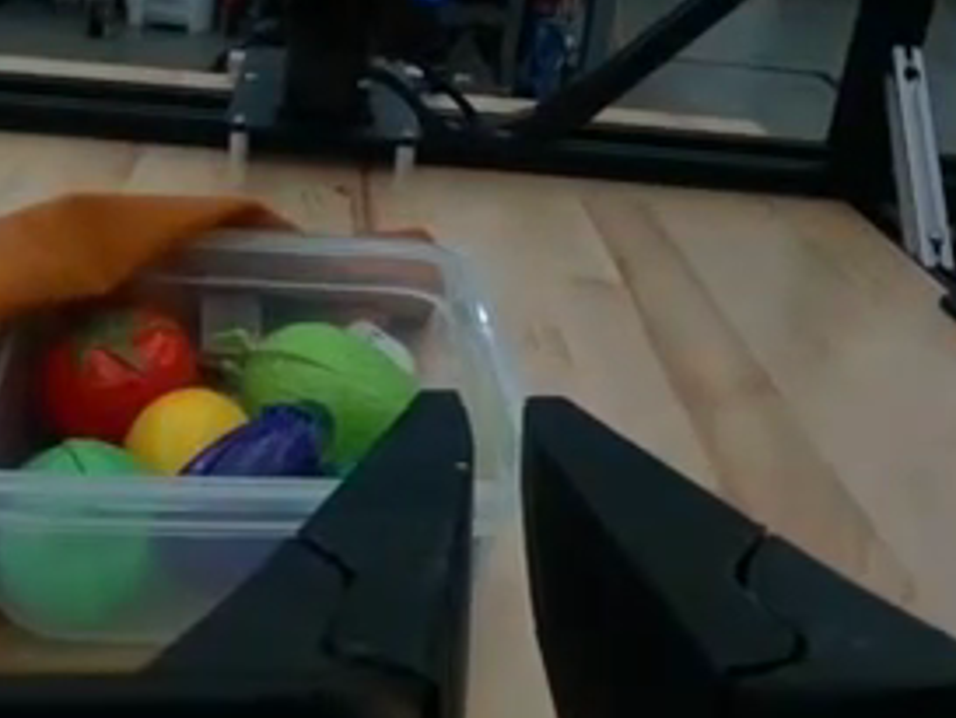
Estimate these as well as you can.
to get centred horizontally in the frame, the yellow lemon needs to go right.
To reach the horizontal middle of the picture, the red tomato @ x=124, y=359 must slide right.
